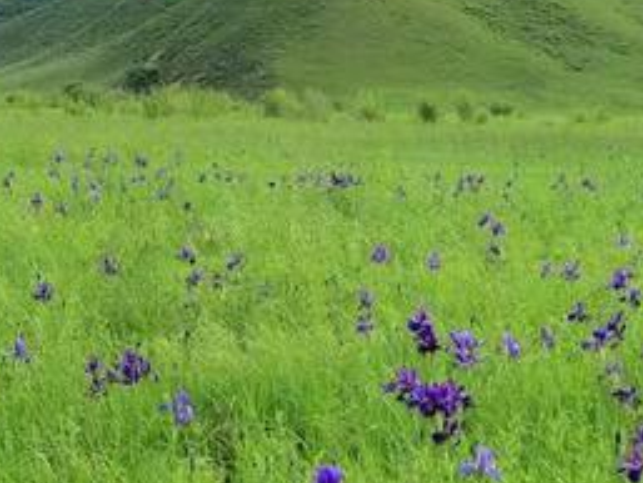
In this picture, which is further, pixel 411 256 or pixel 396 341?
pixel 411 256

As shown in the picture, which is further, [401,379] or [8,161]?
[8,161]

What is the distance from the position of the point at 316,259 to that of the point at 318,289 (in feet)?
4.66

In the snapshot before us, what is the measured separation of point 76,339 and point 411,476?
3326mm

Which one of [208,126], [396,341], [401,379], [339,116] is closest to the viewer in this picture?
[401,379]

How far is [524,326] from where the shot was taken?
21.3 ft

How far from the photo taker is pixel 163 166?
18.9m

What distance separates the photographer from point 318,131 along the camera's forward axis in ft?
116

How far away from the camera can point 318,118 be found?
157 ft

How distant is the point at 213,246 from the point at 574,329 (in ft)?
14.9

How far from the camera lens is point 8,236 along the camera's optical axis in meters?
10.3

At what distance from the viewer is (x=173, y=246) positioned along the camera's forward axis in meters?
9.95

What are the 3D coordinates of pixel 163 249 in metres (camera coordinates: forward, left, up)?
(9.77, 1.29, -0.06)

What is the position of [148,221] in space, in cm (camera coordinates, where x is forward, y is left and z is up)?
(1146, 166, 20)

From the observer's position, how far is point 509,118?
53705 mm

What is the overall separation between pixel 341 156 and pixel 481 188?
7531 mm

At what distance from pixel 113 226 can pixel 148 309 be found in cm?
377

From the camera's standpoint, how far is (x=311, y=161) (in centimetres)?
2128

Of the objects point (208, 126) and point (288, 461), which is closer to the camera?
point (288, 461)

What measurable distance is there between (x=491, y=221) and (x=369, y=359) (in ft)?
20.1

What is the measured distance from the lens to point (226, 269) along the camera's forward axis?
8.70 m

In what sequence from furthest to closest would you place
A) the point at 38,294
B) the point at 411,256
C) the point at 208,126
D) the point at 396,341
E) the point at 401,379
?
the point at 208,126 > the point at 411,256 > the point at 38,294 > the point at 396,341 > the point at 401,379

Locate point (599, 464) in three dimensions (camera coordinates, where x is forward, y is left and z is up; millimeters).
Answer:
(3902, -987, -799)
